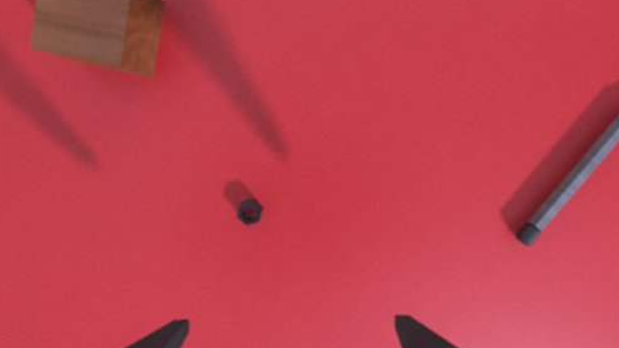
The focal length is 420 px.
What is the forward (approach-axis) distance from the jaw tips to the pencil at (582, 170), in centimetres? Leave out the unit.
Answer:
2.9
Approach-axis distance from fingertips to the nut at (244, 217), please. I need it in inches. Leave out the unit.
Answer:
1.2
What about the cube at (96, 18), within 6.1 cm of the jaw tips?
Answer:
No
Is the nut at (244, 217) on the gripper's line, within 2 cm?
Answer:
No
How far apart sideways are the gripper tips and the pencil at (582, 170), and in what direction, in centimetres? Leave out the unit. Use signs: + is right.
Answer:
12.1
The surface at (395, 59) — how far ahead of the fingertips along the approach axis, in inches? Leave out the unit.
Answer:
1.4
